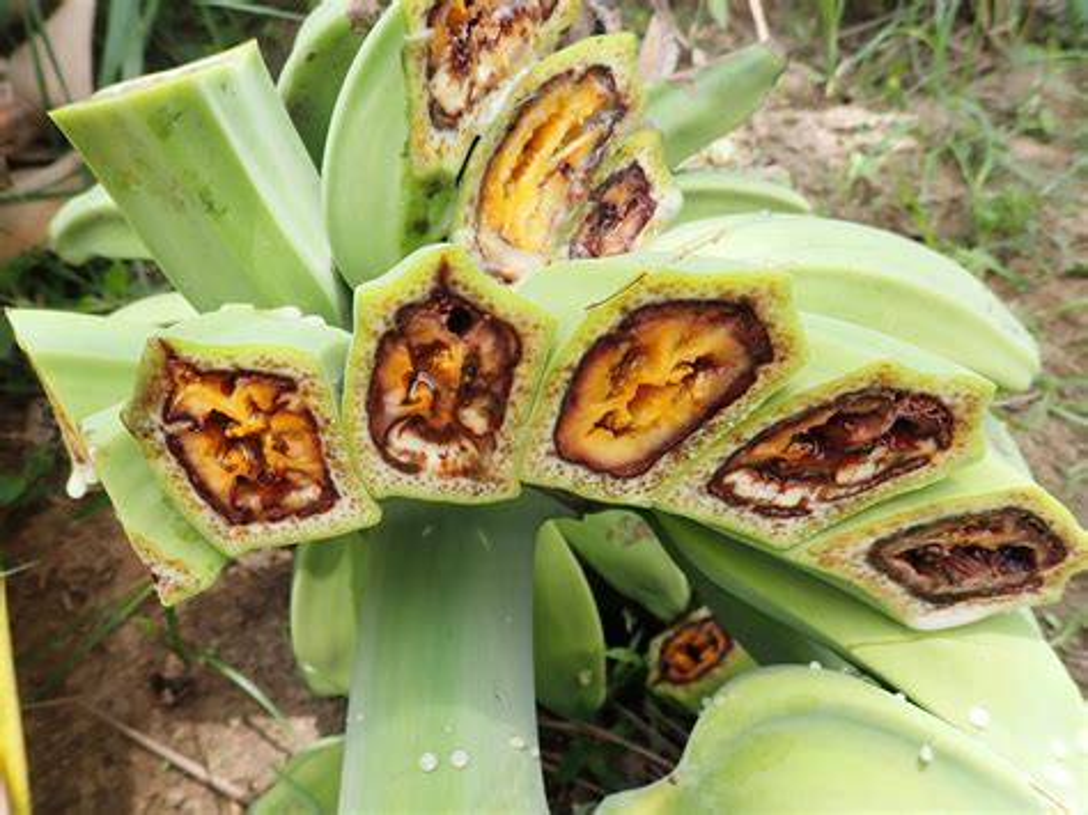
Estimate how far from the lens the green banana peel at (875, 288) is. 40.9 centimeters
